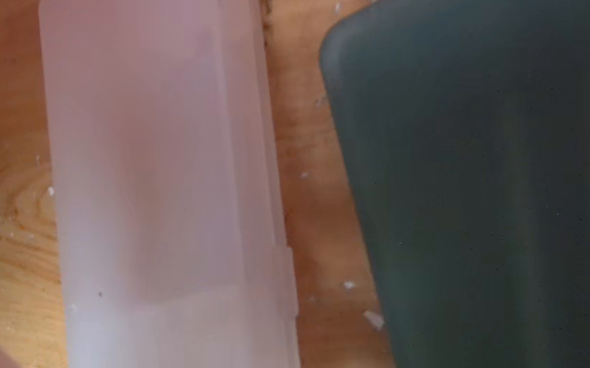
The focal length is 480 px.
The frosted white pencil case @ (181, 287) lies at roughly 12 cm from the camera.
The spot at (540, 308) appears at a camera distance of 10 cm.
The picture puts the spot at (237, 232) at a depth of 12 cm.
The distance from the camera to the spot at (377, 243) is 12 cm.
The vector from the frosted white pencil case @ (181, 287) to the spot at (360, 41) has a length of 7 cm.
